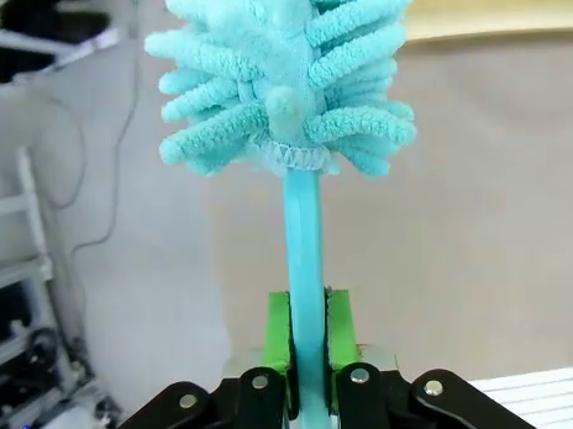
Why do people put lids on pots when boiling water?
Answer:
A lid traps heat so the water boils faster.
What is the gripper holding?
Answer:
A duster's handle
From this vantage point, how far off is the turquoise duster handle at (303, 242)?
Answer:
Roughly 11.6 centimetres.
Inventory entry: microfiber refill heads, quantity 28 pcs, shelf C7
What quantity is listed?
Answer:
28 pcs
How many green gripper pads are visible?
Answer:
There are two green gripper pads.
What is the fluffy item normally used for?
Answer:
Cleaning dust off surfaces
